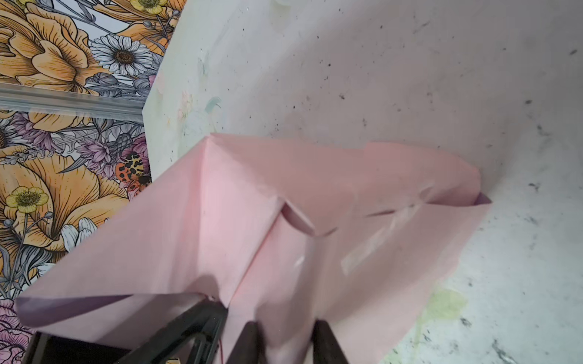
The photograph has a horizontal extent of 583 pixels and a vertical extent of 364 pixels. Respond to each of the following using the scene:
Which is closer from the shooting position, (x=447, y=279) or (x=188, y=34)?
(x=447, y=279)

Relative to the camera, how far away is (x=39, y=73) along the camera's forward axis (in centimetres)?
55.4

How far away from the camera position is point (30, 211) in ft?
1.801

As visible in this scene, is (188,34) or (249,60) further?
(188,34)

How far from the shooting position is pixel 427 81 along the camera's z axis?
16.5cm

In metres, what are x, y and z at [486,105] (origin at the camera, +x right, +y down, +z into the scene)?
(0.109, -0.040, 0.144)

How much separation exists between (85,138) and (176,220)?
74.4cm

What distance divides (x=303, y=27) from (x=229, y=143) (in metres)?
0.182

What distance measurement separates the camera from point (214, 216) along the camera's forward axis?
0.109 meters

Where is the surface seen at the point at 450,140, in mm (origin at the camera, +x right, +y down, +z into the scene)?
(98, -24, 157)

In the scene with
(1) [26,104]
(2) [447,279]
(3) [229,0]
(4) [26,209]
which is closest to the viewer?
(2) [447,279]

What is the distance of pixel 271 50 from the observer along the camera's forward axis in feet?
0.916

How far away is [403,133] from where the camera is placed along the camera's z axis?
17.8 cm

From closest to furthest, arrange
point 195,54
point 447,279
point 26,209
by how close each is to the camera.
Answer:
point 447,279 < point 195,54 < point 26,209

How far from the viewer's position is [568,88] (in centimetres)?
12.2

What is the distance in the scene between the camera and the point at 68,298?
96 mm

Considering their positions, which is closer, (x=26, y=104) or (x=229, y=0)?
(x=229, y=0)

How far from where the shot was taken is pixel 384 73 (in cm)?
18.6

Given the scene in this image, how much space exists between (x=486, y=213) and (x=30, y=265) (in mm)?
798

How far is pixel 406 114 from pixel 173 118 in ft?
1.574

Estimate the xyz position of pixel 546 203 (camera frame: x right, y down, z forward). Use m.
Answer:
(0.128, 0.010, 0.127)

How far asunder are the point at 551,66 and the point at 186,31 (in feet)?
1.592

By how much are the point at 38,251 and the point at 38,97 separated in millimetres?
347
